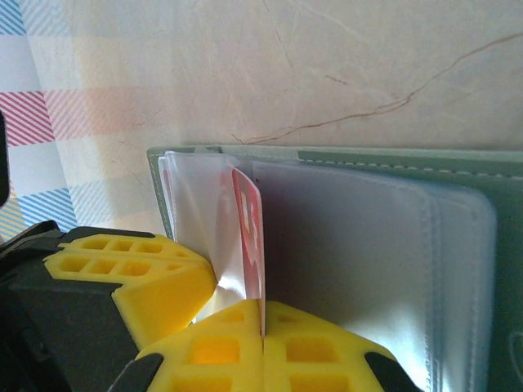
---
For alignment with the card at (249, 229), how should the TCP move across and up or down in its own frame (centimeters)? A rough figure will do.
Left: 0cm; up: 2cm.
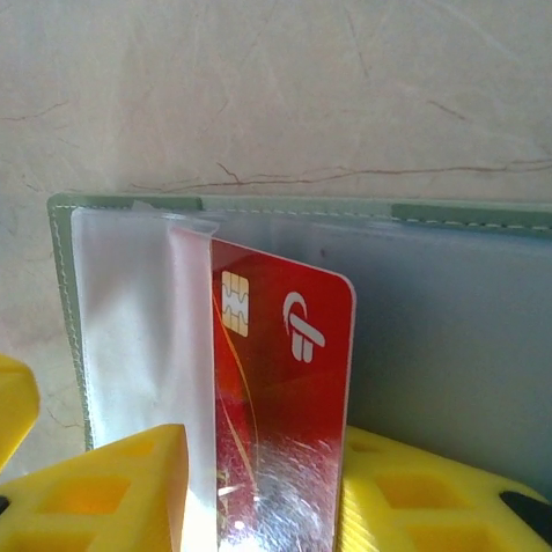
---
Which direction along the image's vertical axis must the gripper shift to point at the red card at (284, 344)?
Up.
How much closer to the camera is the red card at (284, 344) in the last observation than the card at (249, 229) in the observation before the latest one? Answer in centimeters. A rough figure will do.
3cm.
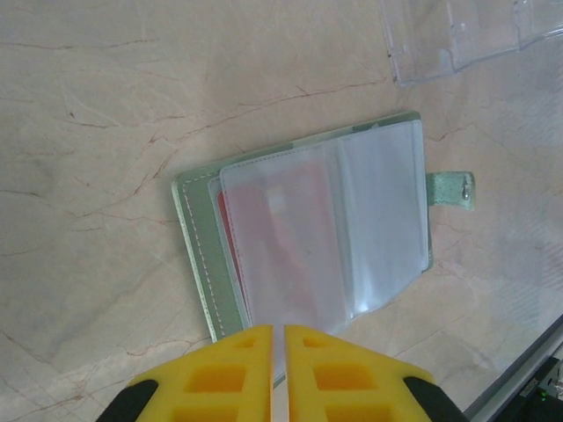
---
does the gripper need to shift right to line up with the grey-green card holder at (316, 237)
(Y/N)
Y.
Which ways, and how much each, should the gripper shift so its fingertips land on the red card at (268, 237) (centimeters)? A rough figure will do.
Left: 0cm; up: 0cm; forward: 6cm.
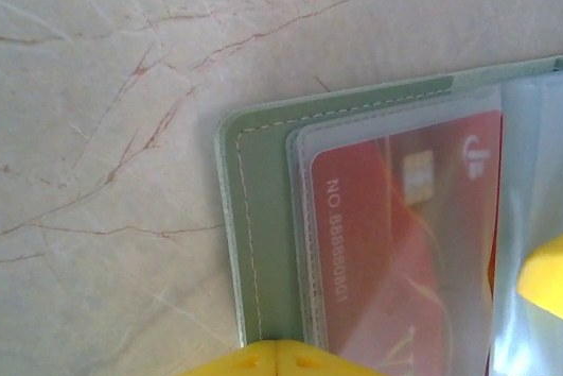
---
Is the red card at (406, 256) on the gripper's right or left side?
Right.
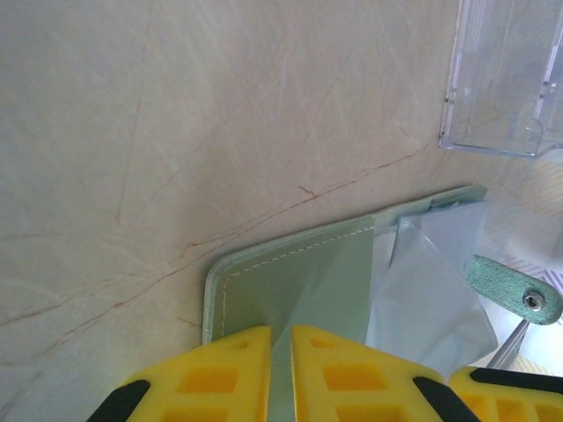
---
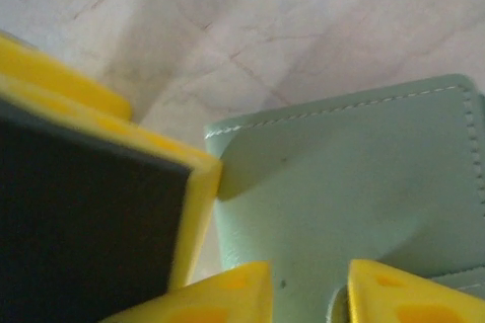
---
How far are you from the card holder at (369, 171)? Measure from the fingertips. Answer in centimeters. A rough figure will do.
3cm.
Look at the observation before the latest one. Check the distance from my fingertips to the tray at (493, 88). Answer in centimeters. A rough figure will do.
13cm.
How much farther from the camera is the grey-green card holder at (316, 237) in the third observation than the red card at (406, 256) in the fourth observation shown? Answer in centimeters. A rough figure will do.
7cm.
